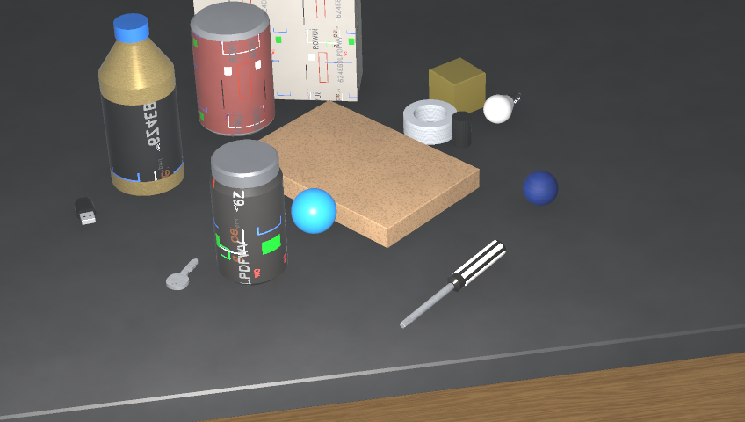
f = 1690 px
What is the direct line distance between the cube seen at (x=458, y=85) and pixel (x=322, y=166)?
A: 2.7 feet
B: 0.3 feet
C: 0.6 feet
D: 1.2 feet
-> C: 0.6 feet
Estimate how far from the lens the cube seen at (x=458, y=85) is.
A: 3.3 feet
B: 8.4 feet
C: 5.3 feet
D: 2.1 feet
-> C: 5.3 feet
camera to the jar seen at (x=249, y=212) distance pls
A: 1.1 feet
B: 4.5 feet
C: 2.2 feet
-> B: 4.5 feet
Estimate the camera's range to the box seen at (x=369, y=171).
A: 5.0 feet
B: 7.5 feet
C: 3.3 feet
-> A: 5.0 feet
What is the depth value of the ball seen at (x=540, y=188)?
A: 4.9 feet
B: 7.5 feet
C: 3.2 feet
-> A: 4.9 feet
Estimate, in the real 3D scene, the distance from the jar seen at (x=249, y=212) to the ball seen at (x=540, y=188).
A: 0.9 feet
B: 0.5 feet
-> A: 0.9 feet
